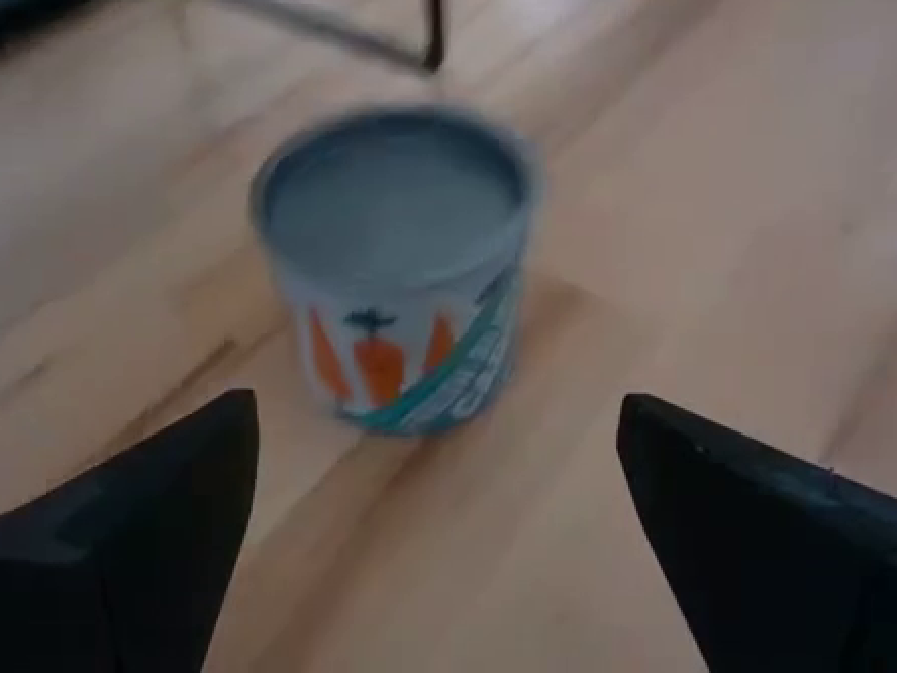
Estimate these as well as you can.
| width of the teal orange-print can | 53 mm. |
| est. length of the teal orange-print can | 80 mm. |
